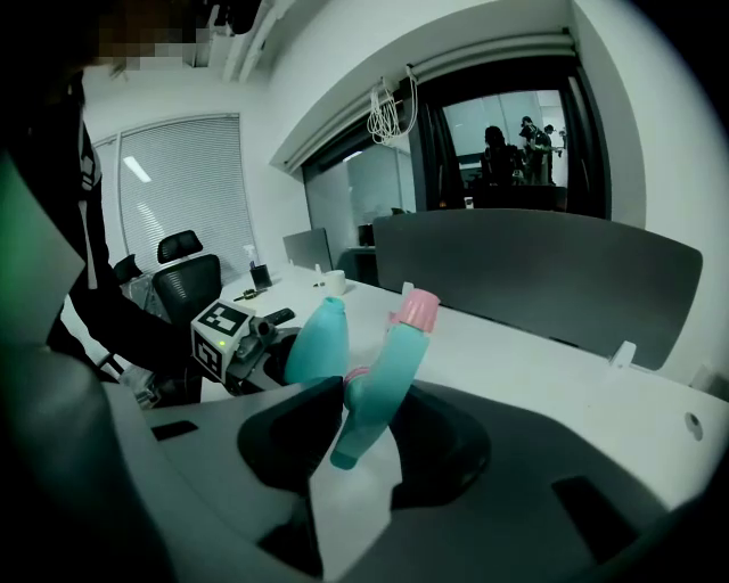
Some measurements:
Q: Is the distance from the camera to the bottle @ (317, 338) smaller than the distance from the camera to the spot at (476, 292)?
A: Yes
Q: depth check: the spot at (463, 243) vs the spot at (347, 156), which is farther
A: spot at (347, 156)
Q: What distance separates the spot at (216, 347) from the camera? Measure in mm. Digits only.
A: 152
